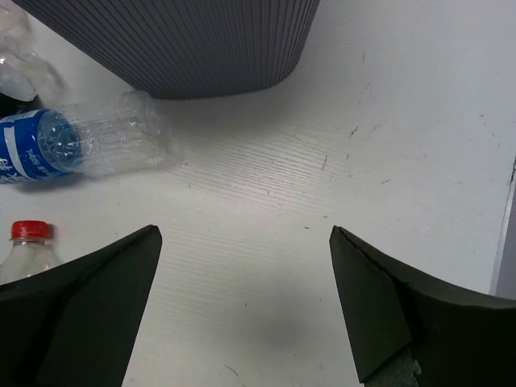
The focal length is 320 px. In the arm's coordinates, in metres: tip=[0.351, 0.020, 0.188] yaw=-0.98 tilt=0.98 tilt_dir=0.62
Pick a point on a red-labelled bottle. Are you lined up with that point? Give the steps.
Red-labelled bottle: at (31, 257)
Where the gripper would land if lowered straight down: (259, 231)
Offset right in the picture: about -0.237 m
Offset up in the picture: about -0.030 m
Picture right, in the arm's axes = (cos(yaw), sin(yaw)) = (cos(-0.98), sin(-0.98)) = (0.557, -0.830)
Picture up, in the arm's axes = (-sin(yaw), cos(yaw)) = (0.830, 0.557)
Move = offset right * picture right + offset up * picture up = -0.237 * (0.557, -0.830) + (-0.030) * (0.830, 0.557) = (-0.157, 0.180) m
New position = tip + move = (0.351, 0.020) + (-0.157, 0.180) = (0.194, 0.200) m
Length of the move = sqrt((-0.157)^2 + 0.180^2) = 0.239 m
Lined up (within 0.02 m)? 0.239 >= 0.02, so no
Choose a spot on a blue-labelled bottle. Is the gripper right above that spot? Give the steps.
Blue-labelled bottle: at (93, 139)
Where the gripper would land if lowered straight down: (259, 231)
Offset right in the picture: about -0.177 m
Offset up in the picture: about 0.096 m
Picture right, in the arm's axes = (cos(yaw), sin(yaw)) = (cos(-0.98), sin(-0.98)) = (0.557, -0.830)
Picture up, in the arm's axes = (-sin(yaw), cos(yaw)) = (0.830, 0.557)
Move = offset right * picture right + offset up * picture up = -0.177 * (0.557, -0.830) + 0.096 * (0.830, 0.557) = (-0.019, 0.200) m
New position = tip + move = (0.351, 0.020) + (-0.019, 0.200) = (0.332, 0.220) m
Length of the move = sqrt((-0.019)^2 + 0.200^2) = 0.201 m
Lined up (within 0.02 m)? 0.201 >= 0.02, so no
